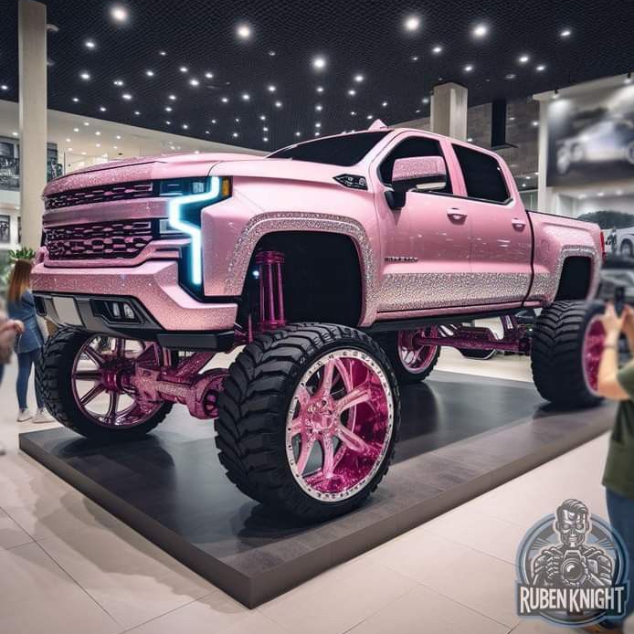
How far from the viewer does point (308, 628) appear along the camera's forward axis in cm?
206

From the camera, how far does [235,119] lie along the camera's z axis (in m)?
15.2

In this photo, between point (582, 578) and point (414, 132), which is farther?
point (414, 132)

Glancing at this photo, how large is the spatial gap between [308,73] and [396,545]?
1056cm

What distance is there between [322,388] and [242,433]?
1.54 ft

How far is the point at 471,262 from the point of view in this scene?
3.69m

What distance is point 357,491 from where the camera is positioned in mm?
2731

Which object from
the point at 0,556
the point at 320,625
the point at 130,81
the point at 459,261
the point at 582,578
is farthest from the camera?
the point at 130,81

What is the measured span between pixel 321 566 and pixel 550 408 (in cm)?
272

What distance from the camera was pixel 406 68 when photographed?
1084 cm

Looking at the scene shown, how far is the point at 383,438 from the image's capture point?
111 inches

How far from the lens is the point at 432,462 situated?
344 centimetres

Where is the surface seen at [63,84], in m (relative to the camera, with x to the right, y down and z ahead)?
(-5.58, -5.12, 12.68)

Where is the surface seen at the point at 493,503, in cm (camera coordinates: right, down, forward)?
(94, 99, 307)

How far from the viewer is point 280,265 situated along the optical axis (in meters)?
2.99

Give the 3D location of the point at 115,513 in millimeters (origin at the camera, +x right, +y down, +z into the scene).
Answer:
(-1057, 1033, 3026)

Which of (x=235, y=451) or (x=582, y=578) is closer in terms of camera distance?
(x=582, y=578)

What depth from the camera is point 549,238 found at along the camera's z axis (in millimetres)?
4246

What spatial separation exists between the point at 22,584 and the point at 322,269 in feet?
6.57

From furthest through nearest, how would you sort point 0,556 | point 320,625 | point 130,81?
1. point 130,81
2. point 0,556
3. point 320,625

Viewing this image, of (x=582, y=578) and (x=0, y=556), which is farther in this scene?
(x=0, y=556)

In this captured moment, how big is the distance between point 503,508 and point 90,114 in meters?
15.1

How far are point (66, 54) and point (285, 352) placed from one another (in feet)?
35.6
